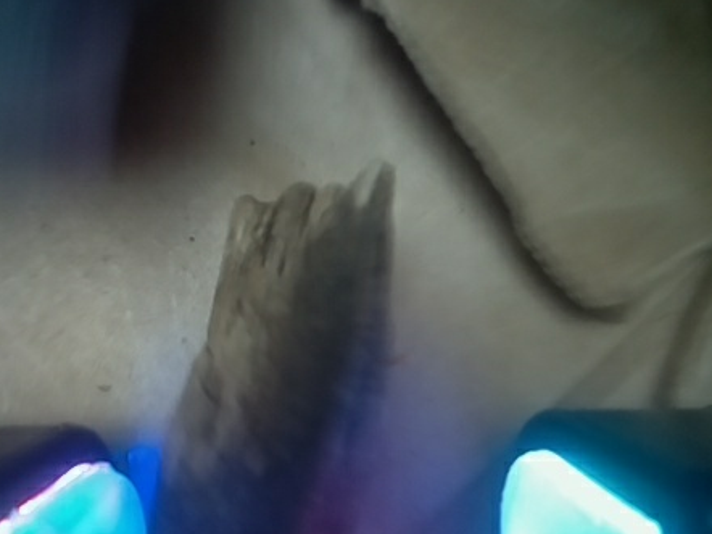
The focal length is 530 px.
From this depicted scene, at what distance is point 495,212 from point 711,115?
0.139ft

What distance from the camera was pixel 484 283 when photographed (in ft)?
0.28

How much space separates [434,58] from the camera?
8.7cm

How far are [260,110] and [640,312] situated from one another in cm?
6.9

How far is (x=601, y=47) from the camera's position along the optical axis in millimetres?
92

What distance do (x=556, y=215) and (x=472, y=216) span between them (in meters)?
0.01

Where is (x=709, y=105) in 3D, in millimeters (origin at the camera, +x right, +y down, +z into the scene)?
(60, -27, 92)

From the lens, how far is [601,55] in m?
0.09

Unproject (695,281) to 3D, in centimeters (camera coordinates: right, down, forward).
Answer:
(5.5, 0.2, 8.9)

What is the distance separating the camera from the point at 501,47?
90 millimetres

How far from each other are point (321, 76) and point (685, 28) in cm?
6.3

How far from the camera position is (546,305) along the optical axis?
8.7cm

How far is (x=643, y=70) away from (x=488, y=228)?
0.04 meters

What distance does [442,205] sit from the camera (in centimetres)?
8.4

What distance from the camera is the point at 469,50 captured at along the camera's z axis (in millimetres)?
88

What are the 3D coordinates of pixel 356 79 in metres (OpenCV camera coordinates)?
(0.000, -0.030, 0.085)

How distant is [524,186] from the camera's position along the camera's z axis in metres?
0.09
